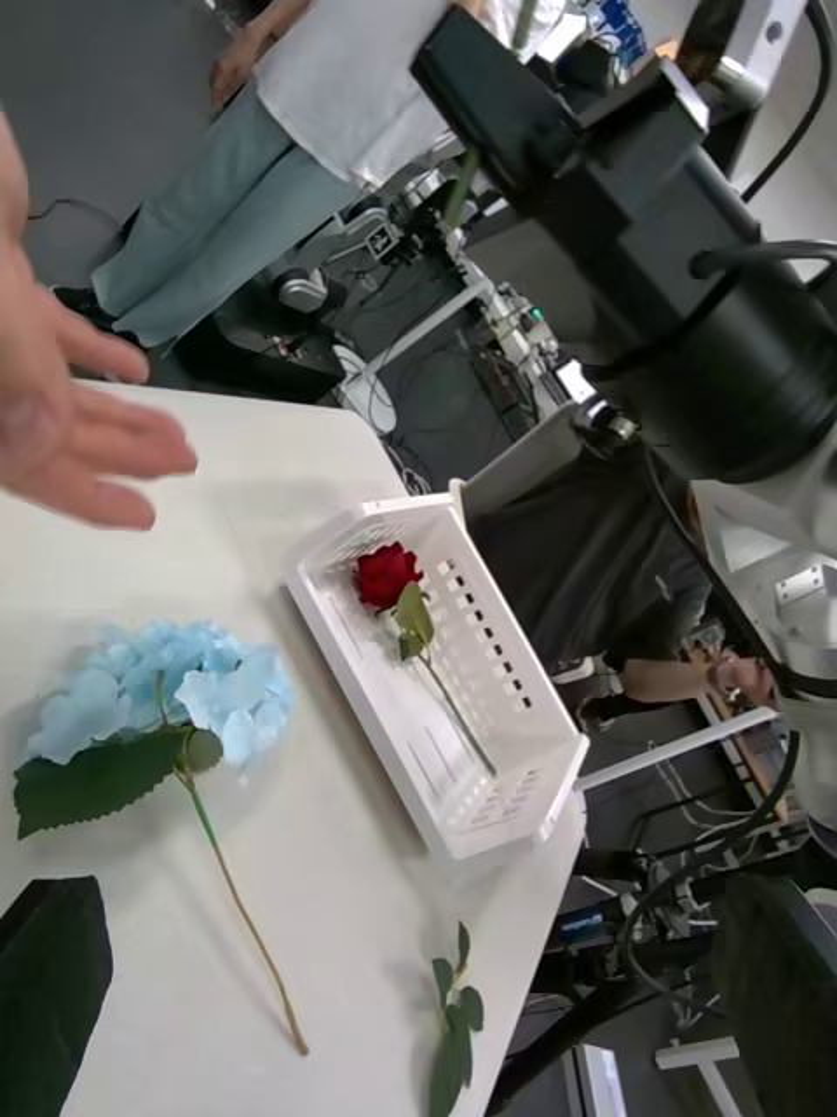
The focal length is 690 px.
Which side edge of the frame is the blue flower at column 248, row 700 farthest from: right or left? right
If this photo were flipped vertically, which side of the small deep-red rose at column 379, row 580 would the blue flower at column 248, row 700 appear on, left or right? left
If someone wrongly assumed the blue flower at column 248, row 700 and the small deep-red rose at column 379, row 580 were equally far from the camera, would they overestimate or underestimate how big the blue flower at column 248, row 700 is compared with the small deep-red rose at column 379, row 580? overestimate
